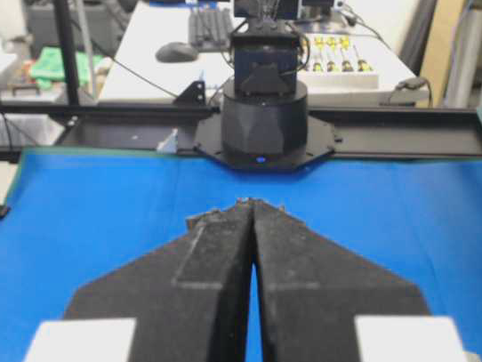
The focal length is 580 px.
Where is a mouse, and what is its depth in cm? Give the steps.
Location: (176, 52)
Endpoints: (156, 52), (197, 52)
Size in the image = 197 − 156 = 41 px
Actual size ≈ 9.3 cm
Distance = focal length × actual size / size in the image = 580 × 9.3 / 41 = 131.6 cm
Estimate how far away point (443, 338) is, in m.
0.070
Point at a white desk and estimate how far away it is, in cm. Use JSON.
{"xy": [148, 68], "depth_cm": 127.5}
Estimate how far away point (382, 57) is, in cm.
141.9
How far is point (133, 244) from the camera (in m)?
0.642
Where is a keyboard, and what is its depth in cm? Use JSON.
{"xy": [212, 30], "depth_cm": 147.7}
